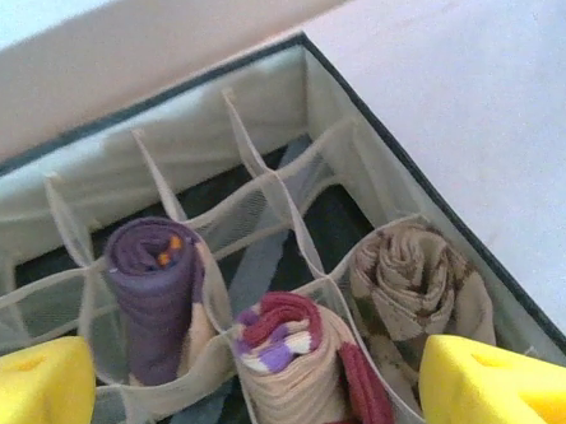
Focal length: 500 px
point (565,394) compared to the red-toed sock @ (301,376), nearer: point (565,394)
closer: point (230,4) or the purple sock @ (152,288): purple sock @ (152,288)
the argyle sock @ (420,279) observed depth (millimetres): 246
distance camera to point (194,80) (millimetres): 324
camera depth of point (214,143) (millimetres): 363
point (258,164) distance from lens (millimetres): 317
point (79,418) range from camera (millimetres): 88
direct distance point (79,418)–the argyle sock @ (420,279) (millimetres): 187
